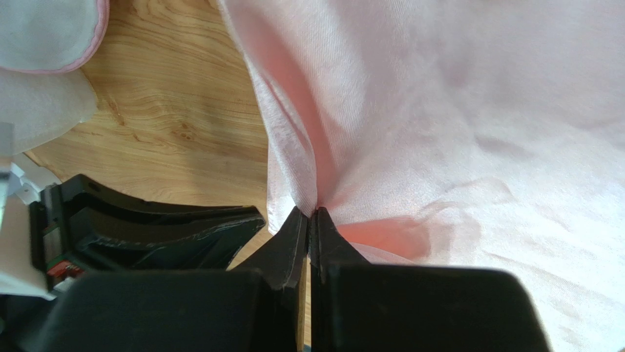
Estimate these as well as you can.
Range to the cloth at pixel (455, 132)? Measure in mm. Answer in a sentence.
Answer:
The cloth at pixel (455, 132) sits about 173mm away.
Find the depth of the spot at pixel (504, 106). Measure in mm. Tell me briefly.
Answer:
Approximately 155mm.
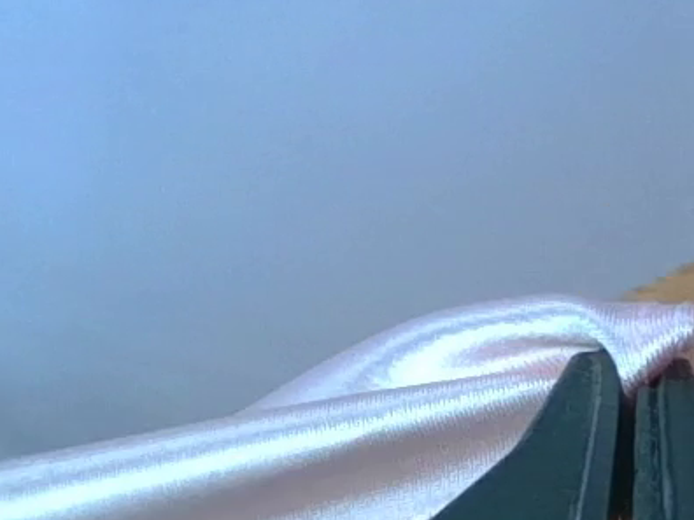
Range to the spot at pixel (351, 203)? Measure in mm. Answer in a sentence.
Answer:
The spot at pixel (351, 203) sits about 796mm away.
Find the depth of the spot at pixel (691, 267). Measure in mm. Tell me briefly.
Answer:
Approximately 833mm.
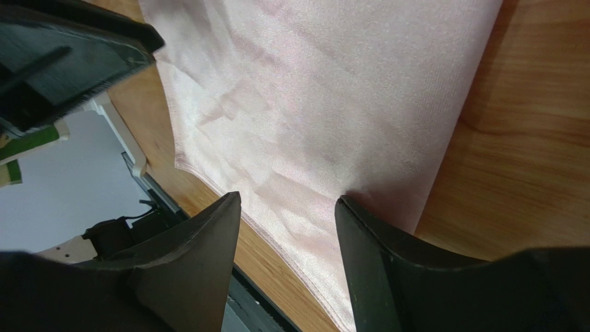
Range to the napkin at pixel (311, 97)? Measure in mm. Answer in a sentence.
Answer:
The napkin at pixel (311, 97) sits about 138mm away.
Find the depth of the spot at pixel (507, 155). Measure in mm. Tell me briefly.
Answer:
Approximately 86mm.
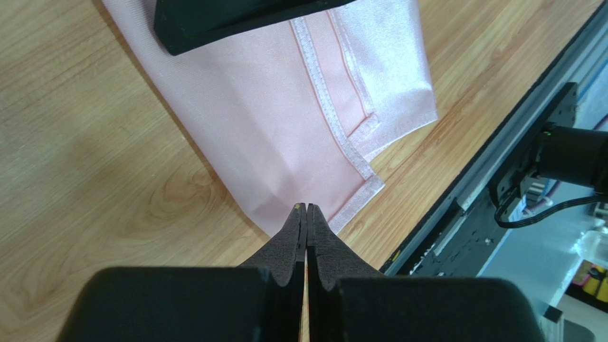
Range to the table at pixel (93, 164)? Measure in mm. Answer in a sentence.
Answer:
The table at pixel (93, 164) sits about 126mm away.
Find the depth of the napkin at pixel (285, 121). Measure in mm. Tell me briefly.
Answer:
Approximately 173mm.
